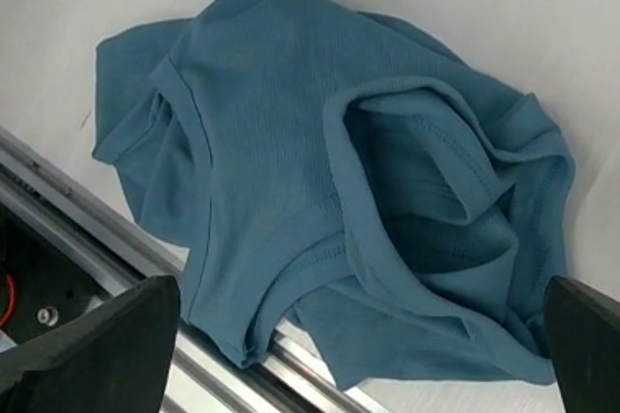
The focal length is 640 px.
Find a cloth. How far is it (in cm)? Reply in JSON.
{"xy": [358, 187], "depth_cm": 31.3}
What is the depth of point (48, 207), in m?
0.48
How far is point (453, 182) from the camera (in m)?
0.32
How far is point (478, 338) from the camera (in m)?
0.32
